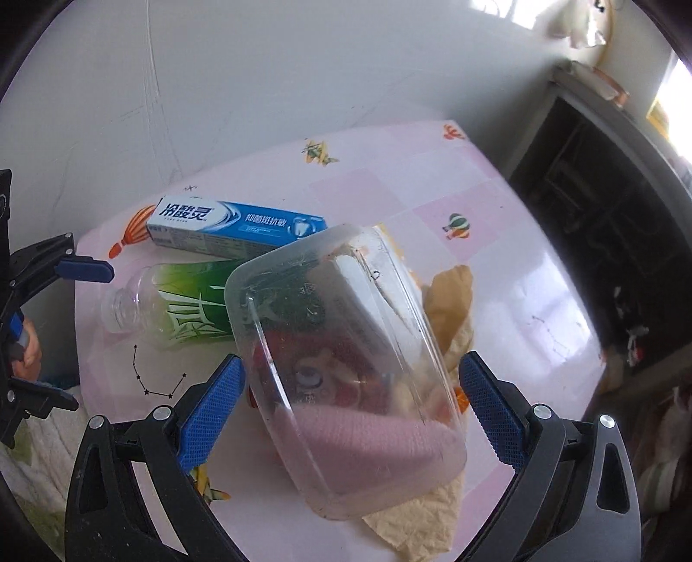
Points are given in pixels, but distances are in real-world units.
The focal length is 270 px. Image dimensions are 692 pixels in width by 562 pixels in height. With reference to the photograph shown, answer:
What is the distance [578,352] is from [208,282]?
41.8 cm

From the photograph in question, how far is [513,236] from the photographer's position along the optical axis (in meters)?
0.330

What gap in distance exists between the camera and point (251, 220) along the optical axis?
234 millimetres

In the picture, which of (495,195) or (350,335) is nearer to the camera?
(350,335)

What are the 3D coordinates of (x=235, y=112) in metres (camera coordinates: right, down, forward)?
(-0.172, -0.249, 0.297)

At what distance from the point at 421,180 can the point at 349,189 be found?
0.112 metres

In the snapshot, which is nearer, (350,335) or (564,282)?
(350,335)

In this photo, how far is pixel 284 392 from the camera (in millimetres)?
99

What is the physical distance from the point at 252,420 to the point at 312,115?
43.3 cm

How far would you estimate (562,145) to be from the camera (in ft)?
2.826

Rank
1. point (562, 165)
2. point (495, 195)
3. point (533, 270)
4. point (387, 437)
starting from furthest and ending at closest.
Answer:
1. point (562, 165)
2. point (495, 195)
3. point (533, 270)
4. point (387, 437)

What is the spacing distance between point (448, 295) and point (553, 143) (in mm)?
1212

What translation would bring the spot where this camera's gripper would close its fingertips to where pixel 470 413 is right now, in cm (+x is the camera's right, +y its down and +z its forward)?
(10.3, 8.0, 7.4)

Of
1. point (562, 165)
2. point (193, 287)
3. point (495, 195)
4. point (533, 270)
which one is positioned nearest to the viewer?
point (193, 287)

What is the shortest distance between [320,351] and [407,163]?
353 millimetres

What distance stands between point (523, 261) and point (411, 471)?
0.319m

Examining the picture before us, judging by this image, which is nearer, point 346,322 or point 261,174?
point 346,322

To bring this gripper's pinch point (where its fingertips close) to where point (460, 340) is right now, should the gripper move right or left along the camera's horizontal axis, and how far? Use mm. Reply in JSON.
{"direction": "right", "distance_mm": 84}

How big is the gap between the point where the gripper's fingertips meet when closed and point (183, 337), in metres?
0.131

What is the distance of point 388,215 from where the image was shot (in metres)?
0.306

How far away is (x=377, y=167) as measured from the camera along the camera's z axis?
0.354 metres

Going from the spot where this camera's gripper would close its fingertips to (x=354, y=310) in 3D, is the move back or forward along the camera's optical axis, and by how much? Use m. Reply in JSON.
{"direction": "back", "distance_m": 0.023}

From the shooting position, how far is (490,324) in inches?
9.95

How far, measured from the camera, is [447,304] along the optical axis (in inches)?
8.10

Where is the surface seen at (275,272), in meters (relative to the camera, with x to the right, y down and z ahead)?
(-0.036, -0.006, 0.116)

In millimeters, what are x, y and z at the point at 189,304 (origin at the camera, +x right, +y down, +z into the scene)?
(-114, 14, 158)

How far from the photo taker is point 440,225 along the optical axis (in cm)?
31.2
